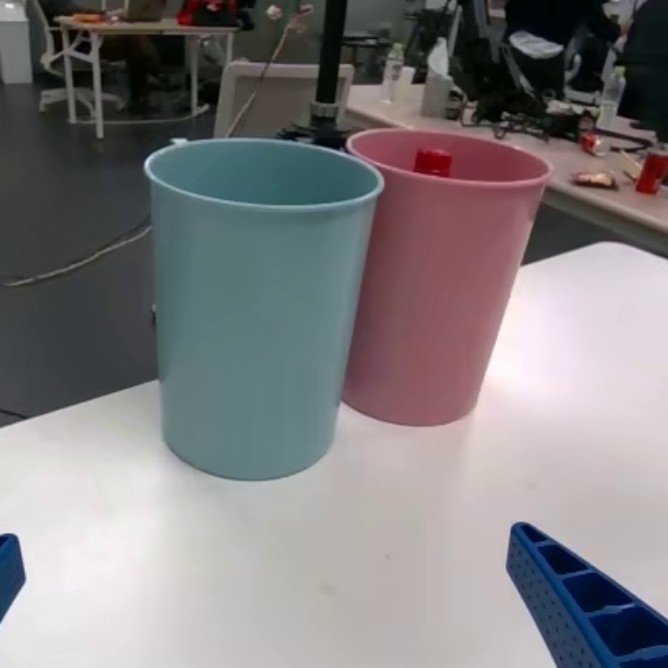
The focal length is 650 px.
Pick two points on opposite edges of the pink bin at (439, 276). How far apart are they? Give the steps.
Real size ≈ 26.3 cm
Edges: (444, 423), (450, 132)
Size in the image = √((450 − 444)² + (423 − 132)²) = 291 px
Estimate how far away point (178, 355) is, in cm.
46.1
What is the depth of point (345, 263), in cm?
42.5
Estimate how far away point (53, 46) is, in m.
4.649
